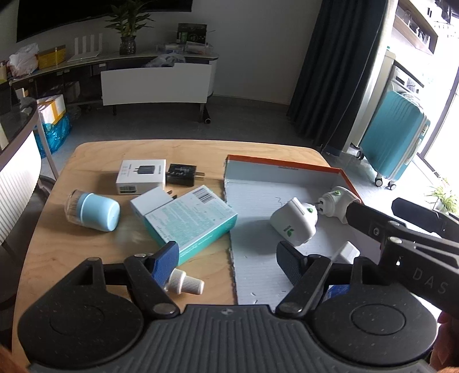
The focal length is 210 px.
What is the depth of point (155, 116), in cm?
122.8
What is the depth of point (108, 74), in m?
0.799
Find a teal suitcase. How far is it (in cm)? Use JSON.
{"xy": [395, 137], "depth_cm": 94.4}
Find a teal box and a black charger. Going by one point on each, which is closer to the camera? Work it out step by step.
Teal box: pixel (190, 222), depth ≈ 23.7 cm
Black charger: pixel (182, 174), depth ≈ 30.9 cm
Compare the depths: 23.7 < 30.9
Closer to the camera: teal box
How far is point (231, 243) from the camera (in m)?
0.259
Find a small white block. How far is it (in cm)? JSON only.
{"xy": [347, 251], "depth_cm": 22.4}
